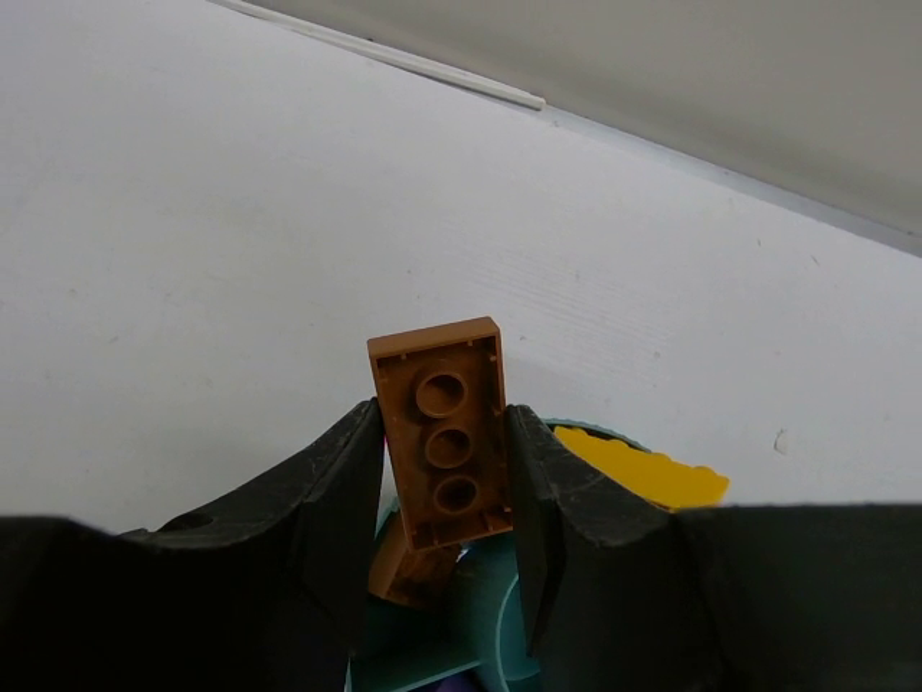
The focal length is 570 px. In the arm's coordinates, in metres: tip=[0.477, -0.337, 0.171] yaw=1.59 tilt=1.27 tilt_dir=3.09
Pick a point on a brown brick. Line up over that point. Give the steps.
Brown brick: pixel (444, 433)
Spot straight below the gripper: (442, 415)
Error right in the image ≈ 0.000 m
Error up in the image ≈ -0.005 m
Image right, in the arm's axes = (cos(yaw), sin(yaw)) = (cos(1.59), sin(1.59)) = (-0.019, 1.000)
Image up, in the arm's axes = (-sin(yaw), cos(yaw)) = (-1.000, -0.019)
Move = error right * image right + error up * image up = 0.000 * (-0.019, 1.000) + (-0.005) * (-1.000, -0.019) = (0.005, 0.000) m
Target = tip + move = (0.477, -0.337) + (0.005, 0.000) = (0.482, -0.337) m
Distance to move = sqrt(0.005^2 + 0.000^2) = 0.005 m
Lined up before moving (within 0.02 m)? 0.005 < 0.02, so yes
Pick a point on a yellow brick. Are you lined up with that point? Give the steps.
Yellow brick: pixel (641, 469)
Spot straight below the gripper: (442, 415)
Error right in the image ≈ 0.079 m
Error up in the image ≈ -0.006 m
Image right, in the arm's axes = (cos(yaw), sin(yaw)) = (cos(1.59), sin(1.59)) = (-0.019, 1.000)
Image up, in the arm's axes = (-sin(yaw), cos(yaw)) = (-1.000, -0.019)
Move = error right * image right + error up * image up = 0.079 * (-0.019, 1.000) + (-0.006) * (-1.000, -0.019) = (0.004, 0.079) m
Target = tip + move = (0.477, -0.337) + (0.004, 0.079) = (0.481, -0.258) m
Distance to move = sqrt(0.004^2 + 0.079^2) = 0.079 m
Lined up (within 0.02 m)? 0.079 >= 0.02, so no
